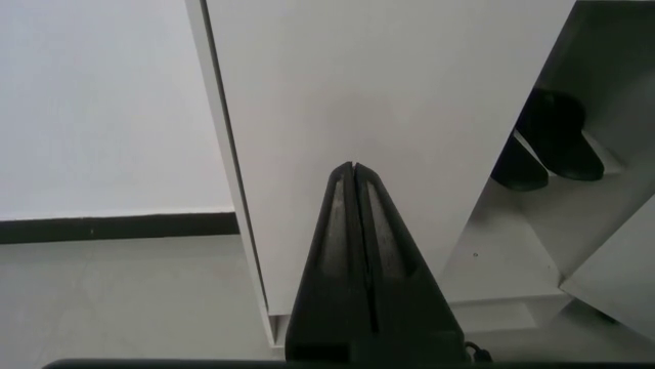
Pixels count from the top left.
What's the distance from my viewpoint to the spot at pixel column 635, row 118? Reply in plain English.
The camera depth at the spot at pixel column 635, row 118 is 0.432 m.
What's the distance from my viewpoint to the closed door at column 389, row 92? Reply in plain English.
The camera depth at the closed door at column 389, row 92 is 0.242 m.
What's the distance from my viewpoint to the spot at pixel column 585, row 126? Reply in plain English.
The camera depth at the spot at pixel column 585, row 126 is 0.506 m.
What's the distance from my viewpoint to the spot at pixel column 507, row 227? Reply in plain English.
The camera depth at the spot at pixel column 507, row 227 is 0.636 m.
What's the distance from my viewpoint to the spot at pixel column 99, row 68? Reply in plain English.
The camera depth at the spot at pixel column 99, row 68 is 0.494 m.
